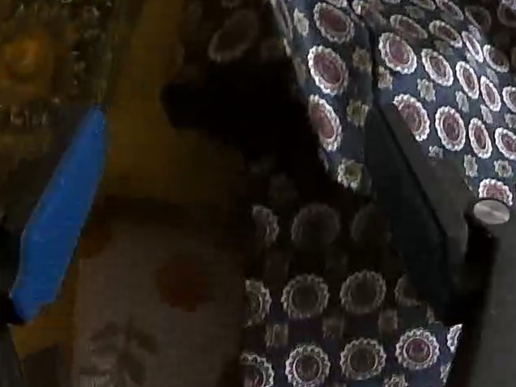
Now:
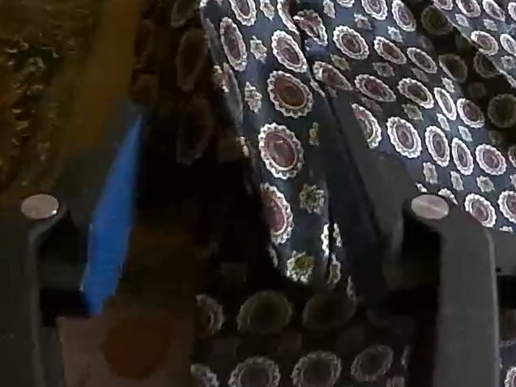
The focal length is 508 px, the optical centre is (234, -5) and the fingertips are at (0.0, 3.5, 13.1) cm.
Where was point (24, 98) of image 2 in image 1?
[81, 41]
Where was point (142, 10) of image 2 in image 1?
out of view
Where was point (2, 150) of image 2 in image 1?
[60, 89]
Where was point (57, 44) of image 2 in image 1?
out of view
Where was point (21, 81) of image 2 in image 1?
[77, 27]
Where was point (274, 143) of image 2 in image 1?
[322, 63]
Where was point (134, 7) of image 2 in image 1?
out of view
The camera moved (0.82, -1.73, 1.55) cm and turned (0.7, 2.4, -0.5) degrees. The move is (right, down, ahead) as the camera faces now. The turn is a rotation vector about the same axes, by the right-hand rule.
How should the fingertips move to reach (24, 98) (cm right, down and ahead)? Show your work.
Match in image 1: (81, 41)
Lens distortion: too large to triangulate
Depth by eye ~ 17.0 cm
Right of the camera ~ -7.6 cm
Down from the camera ~ 3.7 cm
From the fingertips = (right, down, depth) - fingertips = (-7.6, 3.7, 17.0) - (0.0, 3.5, 13.1) = (-7.6, 0.2, 3.9) cm
Between the fingers? no
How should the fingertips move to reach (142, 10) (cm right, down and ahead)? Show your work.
Match in image 1: out of view, so can't triangulate
Depth by eye ~ 19.2 cm
Right of the camera = (x - centre x) * depth / focal length = (142 - 234) * 19.2 / 508 = -3.5 cm
Down from the camera = (y - centre y) * depth / focal length = (10 - (-5)) * 19.2 / 508 = 0.6 cm
From the fingertips = (right, down, depth) - fingertips = (-3.5, 0.6, 19.2) - (0.0, 3.5, 13.1) = (-3.5, -2.9, 6.1) cm
Between the fingers? no
